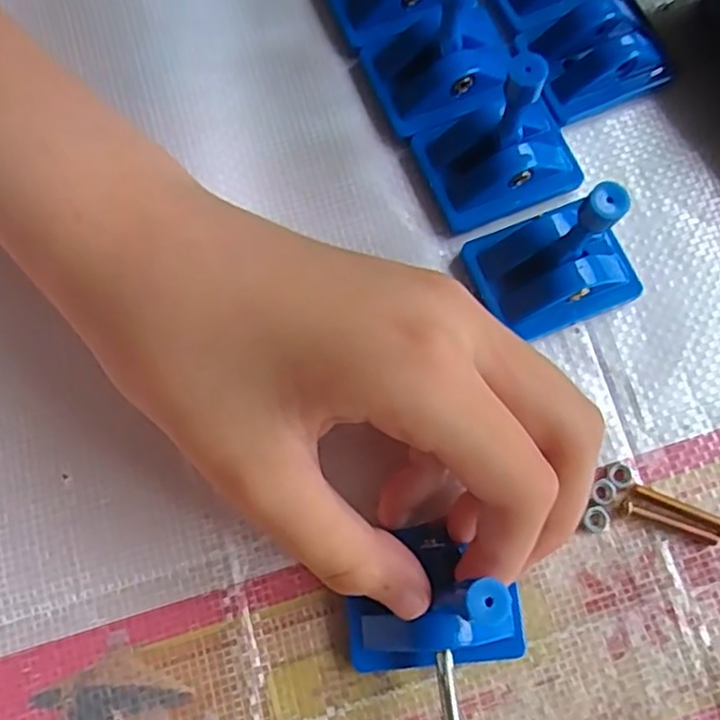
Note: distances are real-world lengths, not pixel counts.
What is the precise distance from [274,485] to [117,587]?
0.065m

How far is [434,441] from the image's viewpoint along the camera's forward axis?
0.446 feet

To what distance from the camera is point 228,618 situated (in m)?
0.174

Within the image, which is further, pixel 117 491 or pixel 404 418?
pixel 117 491

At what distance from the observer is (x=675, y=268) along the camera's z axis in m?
0.208

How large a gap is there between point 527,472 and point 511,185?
0.099m

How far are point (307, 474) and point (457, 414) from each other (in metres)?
0.034

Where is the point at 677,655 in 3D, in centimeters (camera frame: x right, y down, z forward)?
(8.2, 7.7, 17.6)

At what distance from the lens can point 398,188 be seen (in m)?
0.214

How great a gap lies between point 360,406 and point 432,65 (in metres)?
0.125

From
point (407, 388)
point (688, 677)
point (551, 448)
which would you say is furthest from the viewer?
point (688, 677)

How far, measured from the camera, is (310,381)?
0.134 metres

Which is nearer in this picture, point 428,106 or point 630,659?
point 630,659

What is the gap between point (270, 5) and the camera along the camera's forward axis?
0.231 meters

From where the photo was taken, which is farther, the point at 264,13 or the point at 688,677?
the point at 264,13

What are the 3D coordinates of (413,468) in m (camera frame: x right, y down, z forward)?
(0.014, 0.029, 0.180)

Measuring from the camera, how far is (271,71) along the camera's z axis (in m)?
0.225

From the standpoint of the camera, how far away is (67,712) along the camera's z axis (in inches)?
6.58

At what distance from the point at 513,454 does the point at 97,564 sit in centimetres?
11.1

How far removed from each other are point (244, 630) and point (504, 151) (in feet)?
0.492

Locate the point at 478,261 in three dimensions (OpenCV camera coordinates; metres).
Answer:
(0.035, -0.029, 0.202)

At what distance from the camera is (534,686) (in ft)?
0.571

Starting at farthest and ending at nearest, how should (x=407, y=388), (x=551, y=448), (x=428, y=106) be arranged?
(x=428, y=106)
(x=551, y=448)
(x=407, y=388)
